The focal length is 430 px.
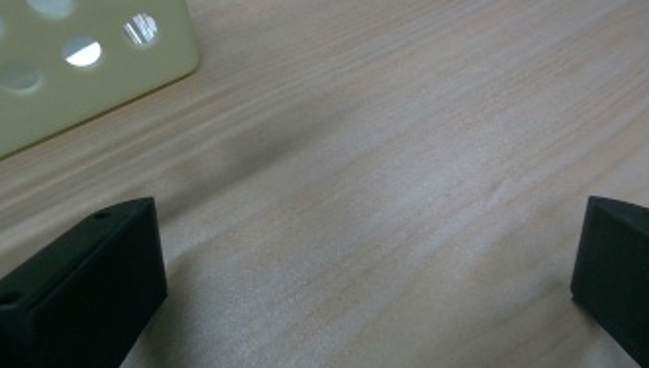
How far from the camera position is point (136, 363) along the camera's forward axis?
0.289 feet

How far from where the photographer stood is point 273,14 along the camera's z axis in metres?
0.149

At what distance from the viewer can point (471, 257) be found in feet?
0.327

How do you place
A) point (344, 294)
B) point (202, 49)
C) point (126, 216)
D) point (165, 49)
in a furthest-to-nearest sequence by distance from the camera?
point (202, 49) → point (165, 49) → point (344, 294) → point (126, 216)

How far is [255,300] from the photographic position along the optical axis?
95 mm

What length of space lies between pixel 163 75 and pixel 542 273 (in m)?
0.114

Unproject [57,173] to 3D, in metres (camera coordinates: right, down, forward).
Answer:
(-0.071, -0.003, 0.113)

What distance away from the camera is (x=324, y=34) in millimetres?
143

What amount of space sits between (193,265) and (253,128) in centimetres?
4.2

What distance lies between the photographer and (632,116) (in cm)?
12.3

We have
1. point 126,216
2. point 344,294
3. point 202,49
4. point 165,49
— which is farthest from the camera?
point 202,49

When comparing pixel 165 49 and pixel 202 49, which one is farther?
pixel 202 49

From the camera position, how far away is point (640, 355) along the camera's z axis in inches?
2.85

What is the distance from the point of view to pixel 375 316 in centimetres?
9.3

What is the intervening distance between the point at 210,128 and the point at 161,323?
55 millimetres

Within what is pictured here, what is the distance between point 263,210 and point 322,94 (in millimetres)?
42

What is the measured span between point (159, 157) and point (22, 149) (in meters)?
0.038

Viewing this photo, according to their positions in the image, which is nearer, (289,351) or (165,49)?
(289,351)

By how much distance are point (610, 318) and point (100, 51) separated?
128 mm

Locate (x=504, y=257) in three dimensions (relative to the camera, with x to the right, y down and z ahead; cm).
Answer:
(4.3, 1.7, 10.0)

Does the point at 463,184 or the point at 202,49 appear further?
the point at 202,49

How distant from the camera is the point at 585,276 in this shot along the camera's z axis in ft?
0.268

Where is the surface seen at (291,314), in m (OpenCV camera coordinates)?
(-0.007, 0.028, 0.093)
